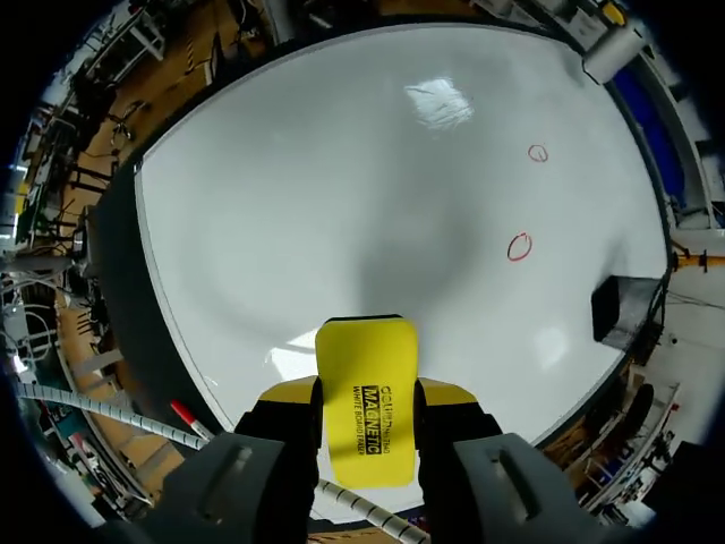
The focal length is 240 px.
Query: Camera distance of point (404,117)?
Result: Approx. 18.7 cm.
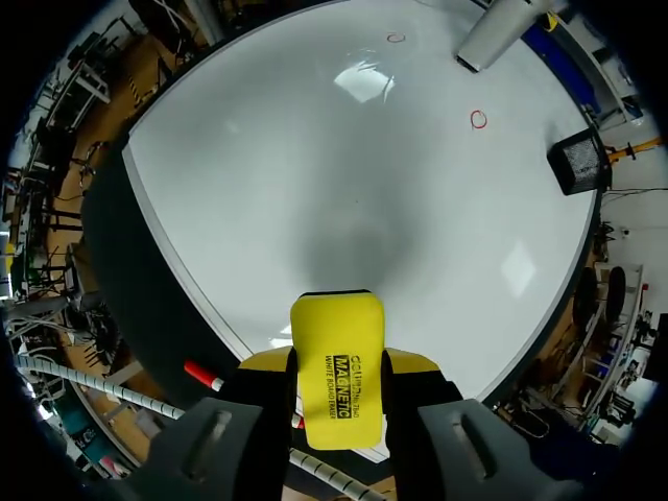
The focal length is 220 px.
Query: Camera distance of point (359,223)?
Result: Approx. 18.1 cm.
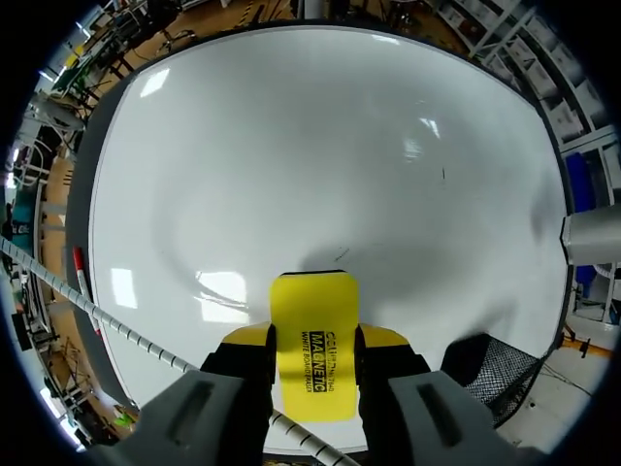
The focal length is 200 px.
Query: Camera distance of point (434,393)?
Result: Approx. 4.0 cm.
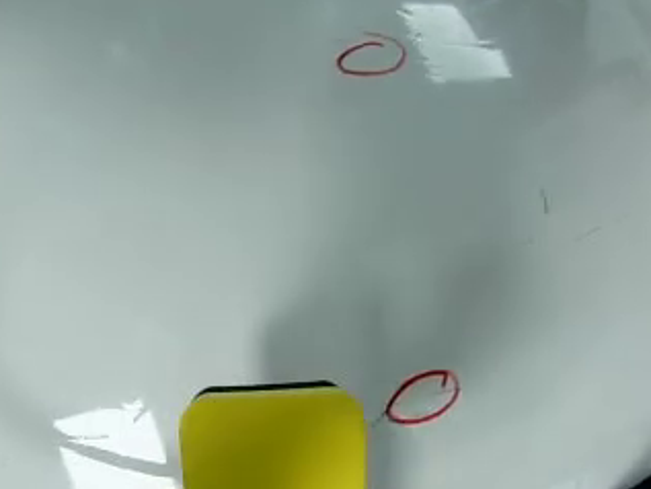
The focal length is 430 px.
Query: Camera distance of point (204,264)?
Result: Approx. 17.2 cm.
